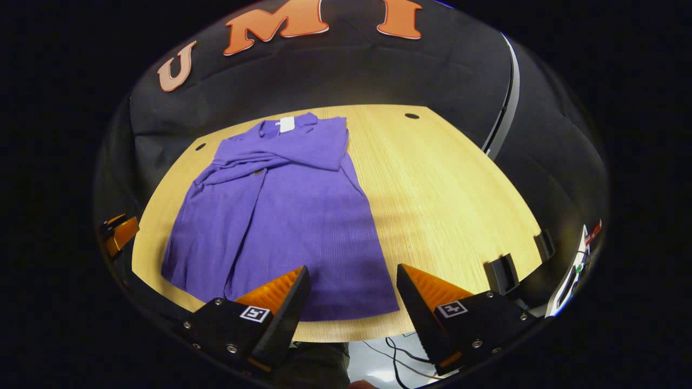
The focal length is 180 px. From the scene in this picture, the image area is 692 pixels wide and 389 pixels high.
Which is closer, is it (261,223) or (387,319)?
(387,319)

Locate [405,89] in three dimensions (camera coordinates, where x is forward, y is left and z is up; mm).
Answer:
(521, -228, 492)

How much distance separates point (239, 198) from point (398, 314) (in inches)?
12.52

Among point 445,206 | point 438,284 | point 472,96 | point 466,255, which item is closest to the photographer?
point 438,284

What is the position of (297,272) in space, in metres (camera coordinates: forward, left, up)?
(0.135, 0.044, -0.072)

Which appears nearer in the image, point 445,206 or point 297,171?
point 445,206

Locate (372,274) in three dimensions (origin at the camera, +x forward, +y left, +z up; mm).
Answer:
(191, -30, -103)

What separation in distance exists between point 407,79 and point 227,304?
0.771 meters

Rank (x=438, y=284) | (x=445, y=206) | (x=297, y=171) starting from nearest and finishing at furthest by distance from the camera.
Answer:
1. (x=438, y=284)
2. (x=445, y=206)
3. (x=297, y=171)

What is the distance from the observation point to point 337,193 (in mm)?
276

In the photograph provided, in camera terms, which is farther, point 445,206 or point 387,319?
point 445,206

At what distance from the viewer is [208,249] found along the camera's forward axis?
0.649ft

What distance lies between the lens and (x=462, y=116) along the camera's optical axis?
1.928 ft

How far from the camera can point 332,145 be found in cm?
35.7

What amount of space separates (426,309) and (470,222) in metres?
0.230

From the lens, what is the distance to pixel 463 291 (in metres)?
0.081

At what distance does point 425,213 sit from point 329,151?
22.9 centimetres

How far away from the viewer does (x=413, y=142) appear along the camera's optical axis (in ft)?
1.308

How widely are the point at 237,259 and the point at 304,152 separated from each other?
255 millimetres

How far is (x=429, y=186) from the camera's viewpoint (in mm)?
293

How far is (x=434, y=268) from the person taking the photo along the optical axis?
19.3 centimetres

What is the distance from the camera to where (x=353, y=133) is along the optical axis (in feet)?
1.419

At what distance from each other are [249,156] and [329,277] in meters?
0.312
